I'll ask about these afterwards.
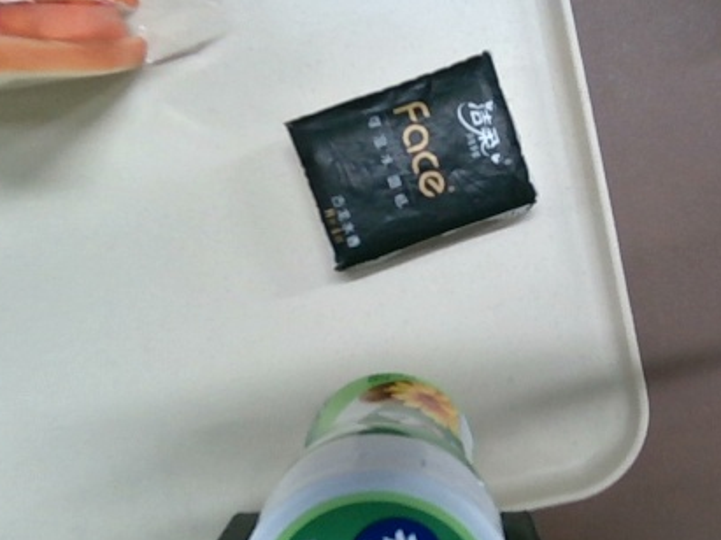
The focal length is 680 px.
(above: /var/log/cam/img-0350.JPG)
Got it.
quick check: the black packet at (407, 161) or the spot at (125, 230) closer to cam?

the black packet at (407, 161)

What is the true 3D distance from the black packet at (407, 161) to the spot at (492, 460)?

12.0 cm

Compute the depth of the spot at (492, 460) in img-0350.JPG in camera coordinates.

25.8 cm

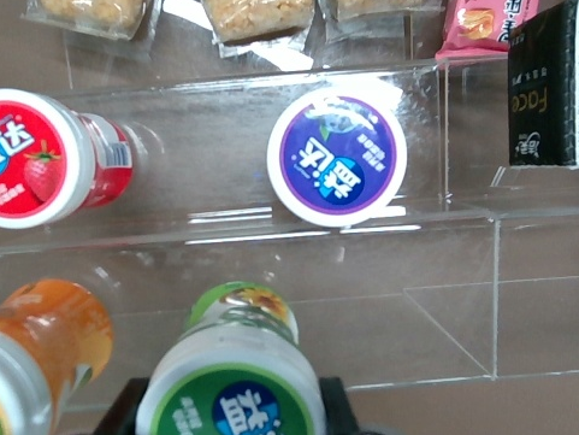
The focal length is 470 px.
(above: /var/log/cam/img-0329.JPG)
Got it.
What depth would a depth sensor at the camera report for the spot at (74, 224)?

34.6 cm

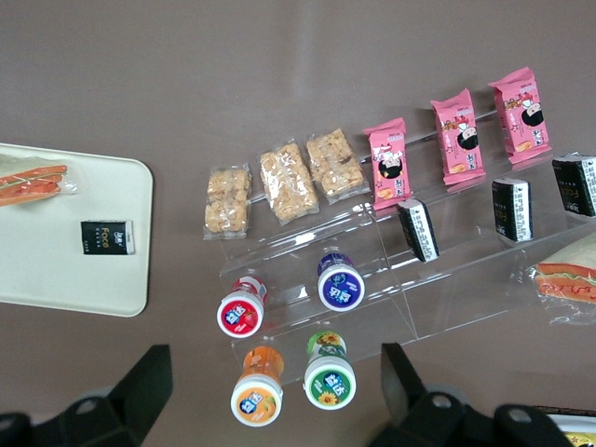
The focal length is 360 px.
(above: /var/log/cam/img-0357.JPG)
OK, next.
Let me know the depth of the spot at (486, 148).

56.0 cm

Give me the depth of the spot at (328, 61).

54.4 cm

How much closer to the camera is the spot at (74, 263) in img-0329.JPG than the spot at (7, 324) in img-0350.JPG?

7.6 cm

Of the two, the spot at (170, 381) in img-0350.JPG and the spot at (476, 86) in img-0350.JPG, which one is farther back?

the spot at (170, 381) in img-0350.JPG

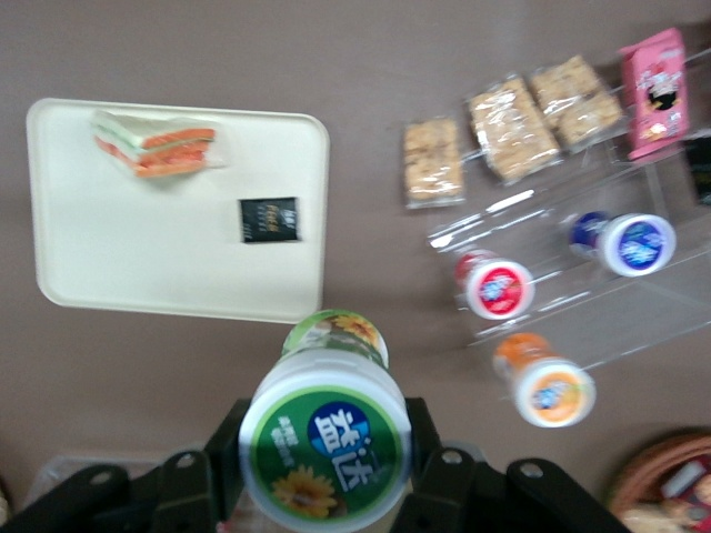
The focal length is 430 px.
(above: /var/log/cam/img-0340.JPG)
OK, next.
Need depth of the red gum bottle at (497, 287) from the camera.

38.3 cm

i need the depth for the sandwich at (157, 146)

45.8 cm

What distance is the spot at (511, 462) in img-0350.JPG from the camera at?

25.7 cm

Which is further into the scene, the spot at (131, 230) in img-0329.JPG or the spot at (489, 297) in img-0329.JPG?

the spot at (131, 230) in img-0329.JPG

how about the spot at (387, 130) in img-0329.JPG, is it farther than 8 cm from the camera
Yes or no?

yes

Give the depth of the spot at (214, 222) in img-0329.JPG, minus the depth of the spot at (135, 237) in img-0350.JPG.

8.0 cm

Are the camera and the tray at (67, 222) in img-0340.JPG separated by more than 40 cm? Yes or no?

yes

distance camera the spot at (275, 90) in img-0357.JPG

55.2 cm

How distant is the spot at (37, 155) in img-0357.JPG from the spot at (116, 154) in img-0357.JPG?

12.5 cm

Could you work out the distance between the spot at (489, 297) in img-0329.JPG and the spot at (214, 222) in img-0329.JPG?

20.3 cm

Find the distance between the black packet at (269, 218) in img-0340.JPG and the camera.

52.2 cm

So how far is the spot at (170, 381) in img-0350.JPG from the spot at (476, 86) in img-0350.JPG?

16.1 cm

